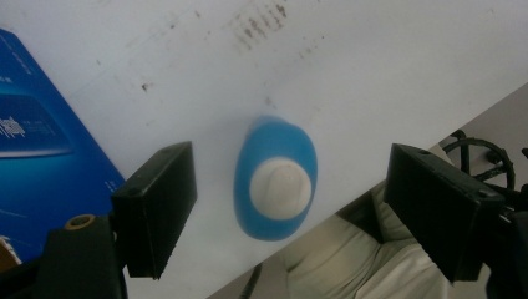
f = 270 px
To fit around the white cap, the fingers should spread 3.1 cm.
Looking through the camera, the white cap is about 13.2 cm away.
